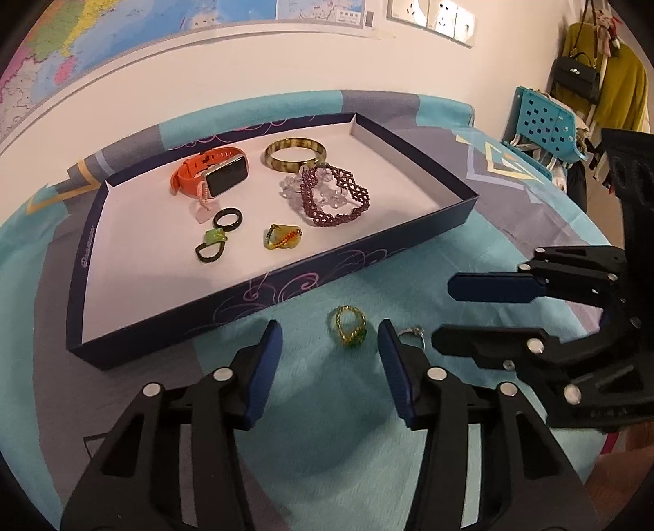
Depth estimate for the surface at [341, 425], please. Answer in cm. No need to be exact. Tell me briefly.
10 cm from the camera.

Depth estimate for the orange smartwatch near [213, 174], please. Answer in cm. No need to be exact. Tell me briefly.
18 cm from the camera.

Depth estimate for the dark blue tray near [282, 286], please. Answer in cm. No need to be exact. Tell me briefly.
12 cm from the camera.

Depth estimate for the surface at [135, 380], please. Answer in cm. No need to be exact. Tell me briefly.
10 cm from the camera.

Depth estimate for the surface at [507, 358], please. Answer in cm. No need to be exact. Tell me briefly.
8 cm from the camera.

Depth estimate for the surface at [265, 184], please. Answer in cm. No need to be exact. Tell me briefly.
21 cm from the camera.

